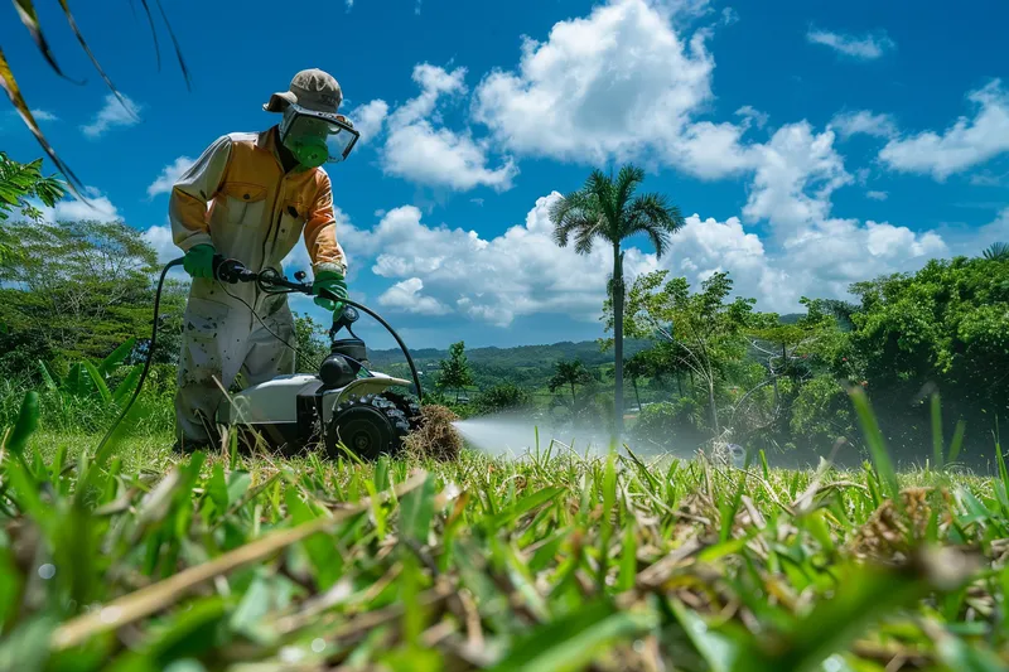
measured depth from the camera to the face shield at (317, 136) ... 2.945 m
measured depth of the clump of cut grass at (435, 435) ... 2.733 m
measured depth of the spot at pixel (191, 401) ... 3.260 m
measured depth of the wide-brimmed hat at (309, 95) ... 3.042 m
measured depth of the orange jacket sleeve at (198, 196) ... 2.893 m
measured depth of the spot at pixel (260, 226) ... 3.167 m
